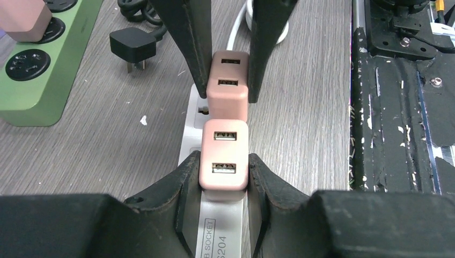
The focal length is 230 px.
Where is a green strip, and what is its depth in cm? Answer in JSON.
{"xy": [32, 80], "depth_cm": 20.1}
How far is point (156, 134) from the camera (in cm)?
21.2
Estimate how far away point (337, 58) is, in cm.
25.7
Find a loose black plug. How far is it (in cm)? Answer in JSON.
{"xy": [133, 45], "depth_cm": 20.8}
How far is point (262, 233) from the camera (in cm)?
8.3
